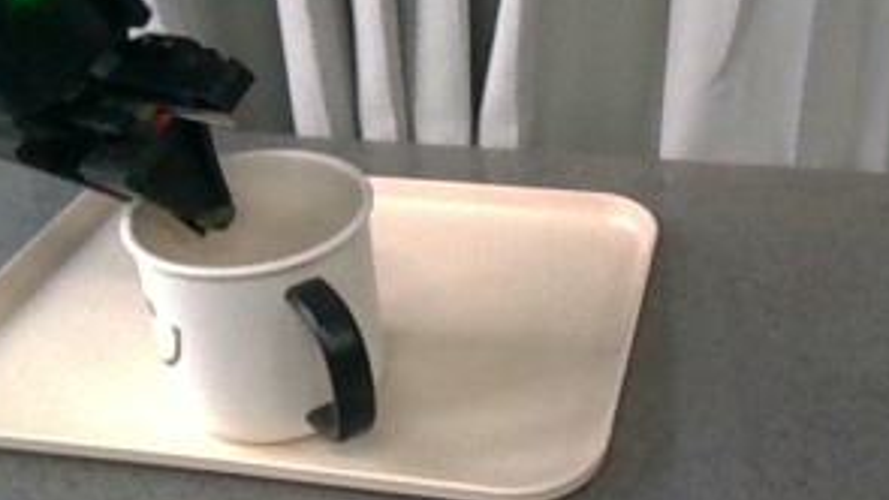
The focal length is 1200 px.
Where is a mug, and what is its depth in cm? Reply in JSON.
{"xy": [245, 338], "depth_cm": 43.3}
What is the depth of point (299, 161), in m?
0.49
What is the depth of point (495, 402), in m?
0.50
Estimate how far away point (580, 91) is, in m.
0.69
